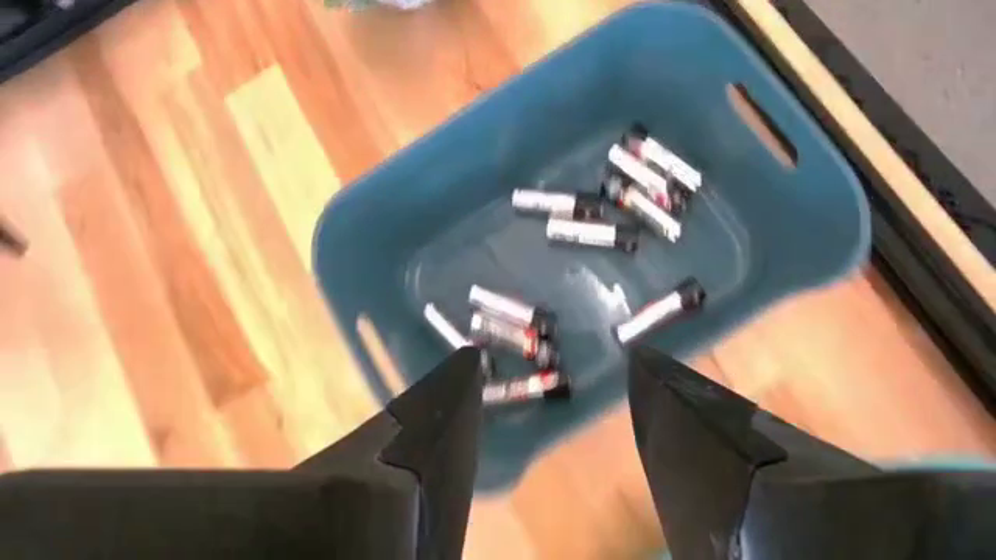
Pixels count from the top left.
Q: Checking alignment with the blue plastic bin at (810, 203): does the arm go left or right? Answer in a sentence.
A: The lateral correction needed for the blue plastic bin at (810, 203) is to the right.
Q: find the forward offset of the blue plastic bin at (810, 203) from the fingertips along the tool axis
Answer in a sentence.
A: In the gripper's forward direction, the gap from the tips to the blue plastic bin at (810, 203) measures 11.5 centimeters.
